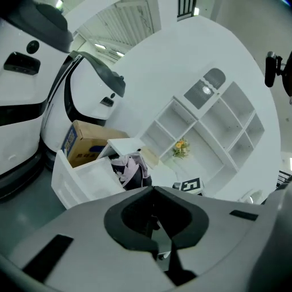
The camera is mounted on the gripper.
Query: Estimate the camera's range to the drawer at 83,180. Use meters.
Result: 0.377 metres.
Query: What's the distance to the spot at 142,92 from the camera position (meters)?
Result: About 1.016 metres.
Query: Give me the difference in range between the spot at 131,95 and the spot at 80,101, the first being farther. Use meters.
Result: About 0.535 metres.
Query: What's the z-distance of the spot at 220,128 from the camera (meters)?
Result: It's roughly 0.821 metres from the lens.
